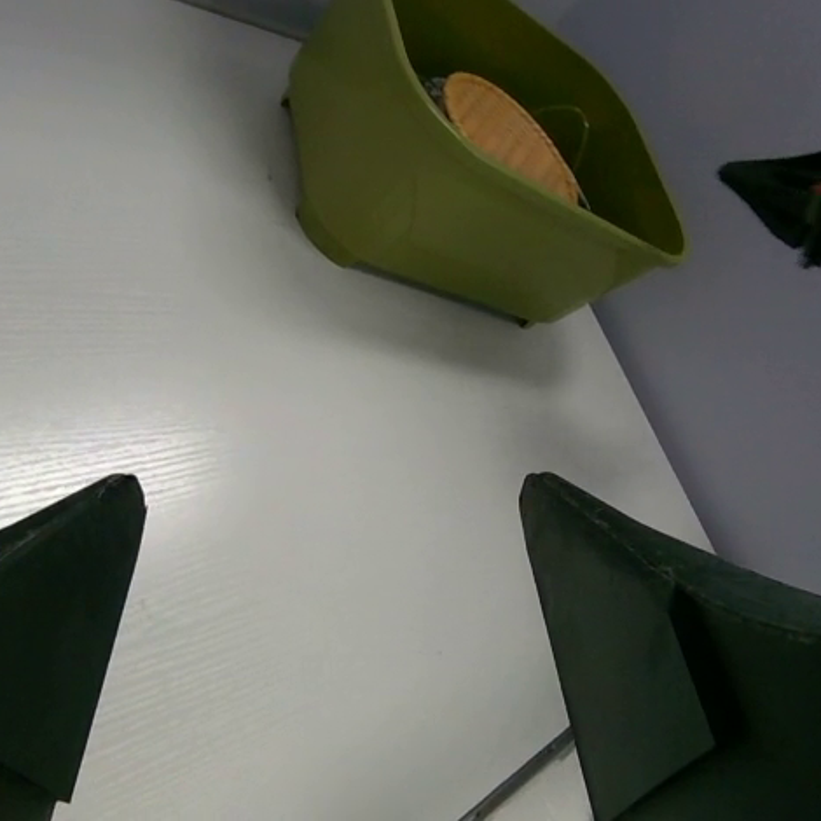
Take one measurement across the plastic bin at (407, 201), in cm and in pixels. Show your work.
Real span ~ 39.6 cm
Edge pixels: (290, 85), (673, 206)
Span in pixels = sqrt((673 - 290)**2 + (206 - 85)**2) = 402 px
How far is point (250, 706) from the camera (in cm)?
37.5
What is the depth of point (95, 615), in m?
0.122
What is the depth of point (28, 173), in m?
0.431
